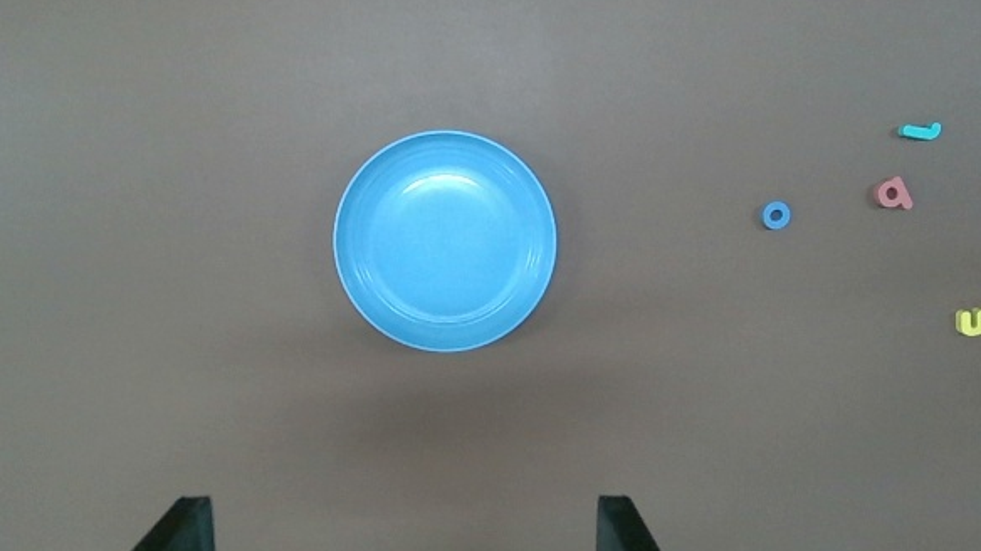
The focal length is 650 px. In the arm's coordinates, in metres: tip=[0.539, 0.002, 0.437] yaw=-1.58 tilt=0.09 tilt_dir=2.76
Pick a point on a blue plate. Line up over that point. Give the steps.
Blue plate: pixel (445, 224)
Where the gripper would land: (454, 249)
Gap right in the picture ≈ -0.007 m
Gap up in the picture ≈ 0.023 m
Picture right, in the arm's axes = (cos(yaw), sin(yaw)) = (cos(-1.58), sin(-1.58)) = (-0.009, -1.000)
Picture up, in the arm's axes = (-sin(yaw), cos(yaw)) = (1.000, -0.009)
Move = gap right × picture right + gap up × picture up = -0.007 × (-0.009, -1.000) + 0.023 × (1.000, -0.009) = (0.023, 0.007) m
Target = tip + move = (0.539, 0.002) + (0.023, 0.007) = (0.562, 0.009) m
Length of the move = √(0.023² + 0.007²) = 0.024 m
Lined up already (within 0.02 m)? 0.024 ≥ 0.02, so no
